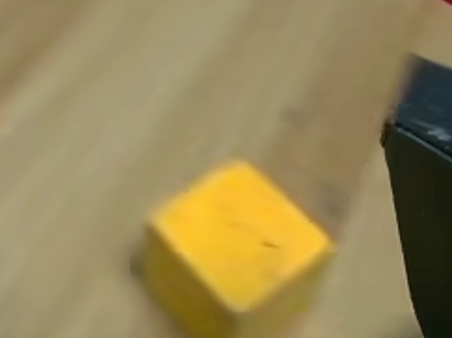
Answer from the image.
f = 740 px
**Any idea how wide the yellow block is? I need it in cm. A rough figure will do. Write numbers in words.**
Five centimetres.

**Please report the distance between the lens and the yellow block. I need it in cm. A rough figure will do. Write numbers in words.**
Twenty centimetres.

